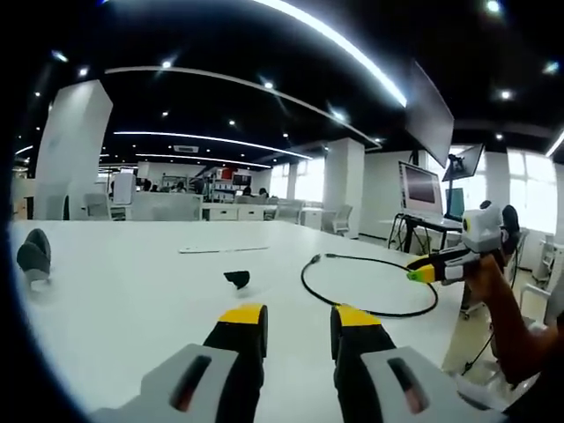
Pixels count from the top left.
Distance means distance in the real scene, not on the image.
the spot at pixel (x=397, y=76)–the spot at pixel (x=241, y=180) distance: 5.12 m
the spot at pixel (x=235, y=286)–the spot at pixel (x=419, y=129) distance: 0.90 m
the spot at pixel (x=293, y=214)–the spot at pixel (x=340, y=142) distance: 2.98 m
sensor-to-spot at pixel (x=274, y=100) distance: 3.41 m
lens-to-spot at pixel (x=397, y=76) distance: 1.99 m
